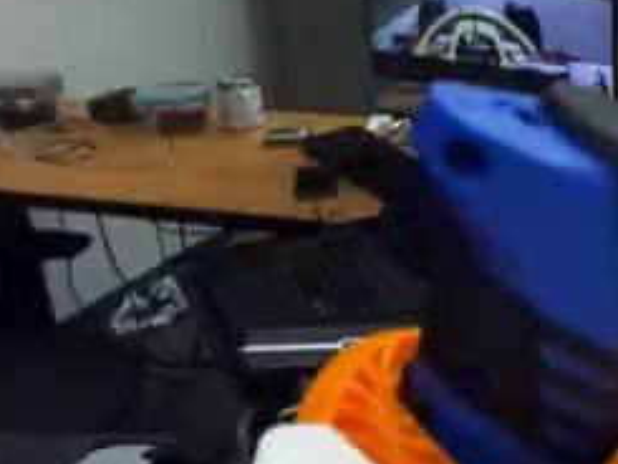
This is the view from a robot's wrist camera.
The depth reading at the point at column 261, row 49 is 363 cm.
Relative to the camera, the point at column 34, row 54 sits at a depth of 269 cm.
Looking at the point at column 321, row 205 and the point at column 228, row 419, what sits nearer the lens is the point at column 321, row 205.
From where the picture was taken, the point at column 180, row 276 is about 117 cm away.
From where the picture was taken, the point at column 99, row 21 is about 291 cm away.
